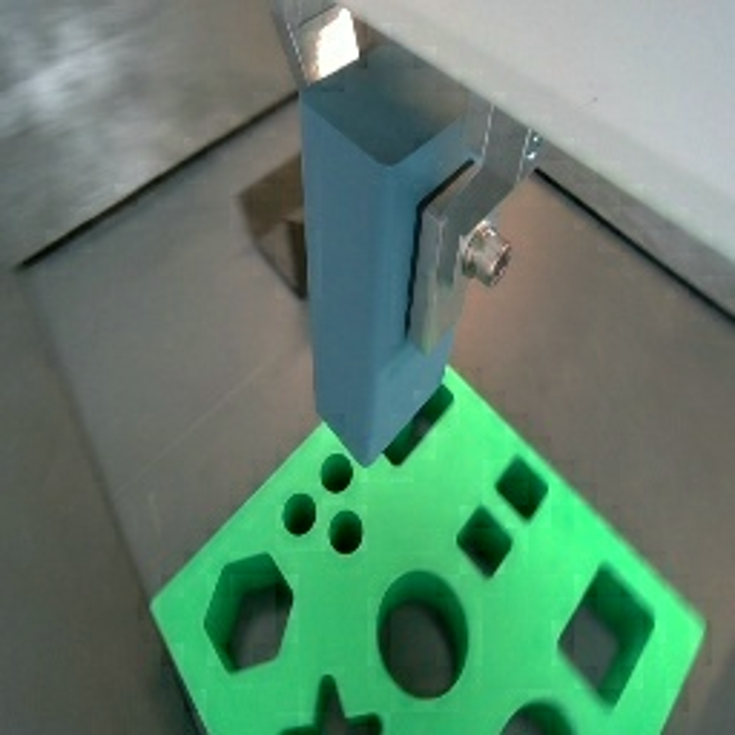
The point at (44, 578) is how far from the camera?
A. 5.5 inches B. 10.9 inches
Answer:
B
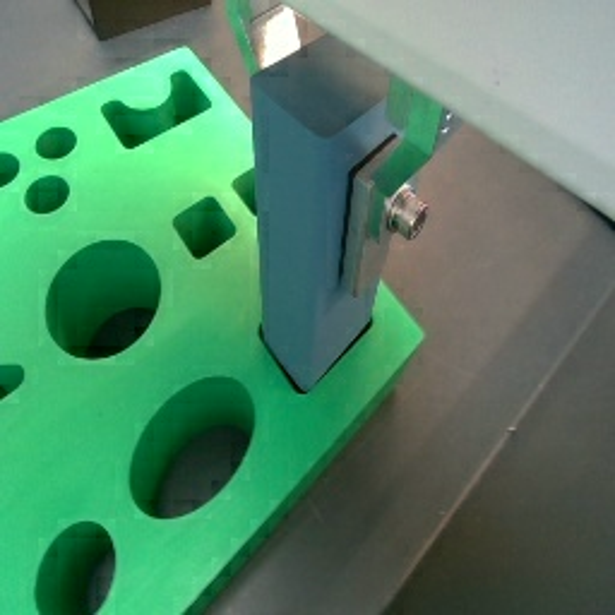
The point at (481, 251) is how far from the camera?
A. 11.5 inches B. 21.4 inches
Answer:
A
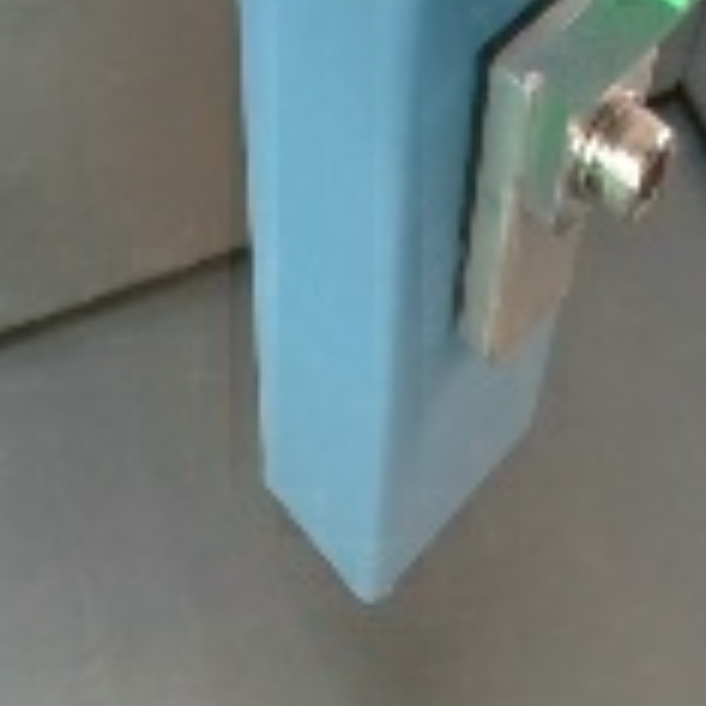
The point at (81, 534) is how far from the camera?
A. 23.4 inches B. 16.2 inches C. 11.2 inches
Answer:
C
